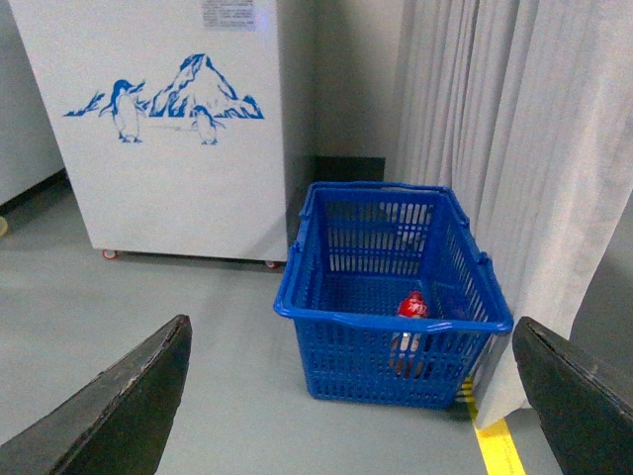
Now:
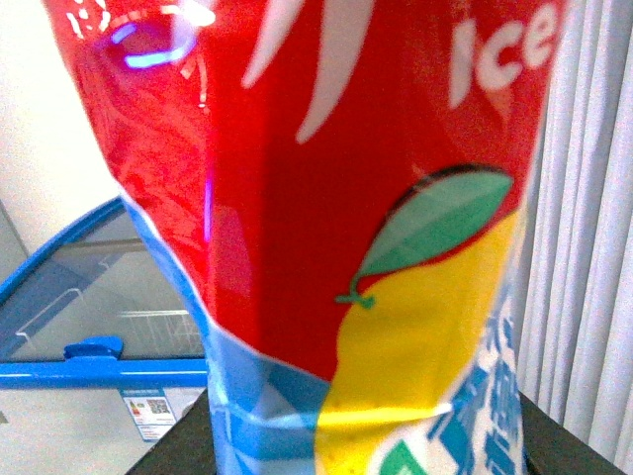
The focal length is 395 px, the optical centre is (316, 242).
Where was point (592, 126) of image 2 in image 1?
out of view
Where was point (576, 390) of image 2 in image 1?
[565, 238]
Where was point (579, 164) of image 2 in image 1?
out of view
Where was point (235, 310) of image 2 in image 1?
out of view
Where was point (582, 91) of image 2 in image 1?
out of view
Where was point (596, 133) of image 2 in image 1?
out of view
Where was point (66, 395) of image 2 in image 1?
out of view
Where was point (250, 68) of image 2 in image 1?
out of view
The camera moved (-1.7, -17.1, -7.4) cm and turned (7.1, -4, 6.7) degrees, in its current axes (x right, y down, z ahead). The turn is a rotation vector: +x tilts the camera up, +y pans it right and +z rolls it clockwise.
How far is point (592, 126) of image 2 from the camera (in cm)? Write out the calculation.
In image 1: out of view, so can't triangulate
Depth by eye ≈ 42.6 cm
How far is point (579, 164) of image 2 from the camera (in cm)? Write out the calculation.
In image 1: out of view, so can't triangulate
Depth by eye ≈ 44.2 cm
